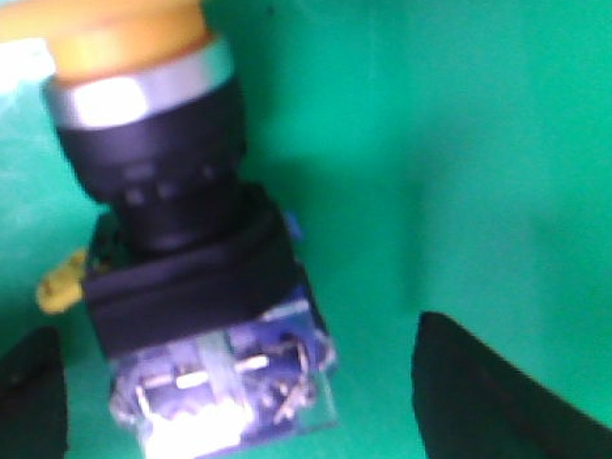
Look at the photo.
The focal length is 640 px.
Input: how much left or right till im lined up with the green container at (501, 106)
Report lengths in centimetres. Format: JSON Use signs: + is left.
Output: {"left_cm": -5}
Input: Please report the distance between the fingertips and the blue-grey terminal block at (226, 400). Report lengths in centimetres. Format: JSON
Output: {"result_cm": 1}
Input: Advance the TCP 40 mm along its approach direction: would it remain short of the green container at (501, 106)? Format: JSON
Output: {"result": false}
